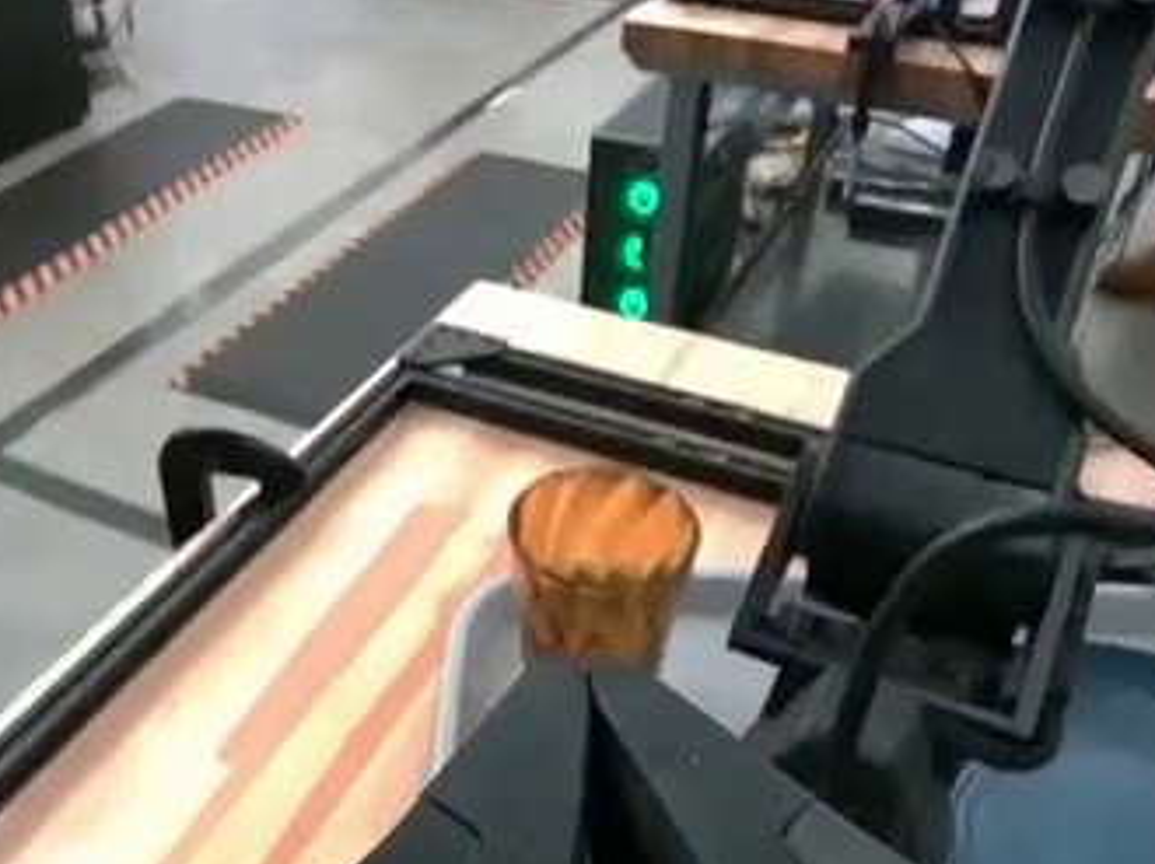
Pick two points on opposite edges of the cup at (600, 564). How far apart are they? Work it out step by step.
Real span ≈ 8.1 cm
Opposite edges: (517, 559), (691, 570)
Span in the image = √((691 − 517)² + (570 − 559)²) = 174 px
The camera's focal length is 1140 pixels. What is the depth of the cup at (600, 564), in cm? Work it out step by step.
Distance from the camera = focal length × real span / span in the image = 1140 × 8.1 / 174 = 53.1 cm
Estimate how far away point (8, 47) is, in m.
3.389
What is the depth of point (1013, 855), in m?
0.524
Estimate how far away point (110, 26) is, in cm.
448.1
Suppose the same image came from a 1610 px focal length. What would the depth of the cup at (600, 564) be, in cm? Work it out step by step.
Distance from the camera = focal length × real span / span in the image = 1610 × 8.1 / 174 = 74.9 cm
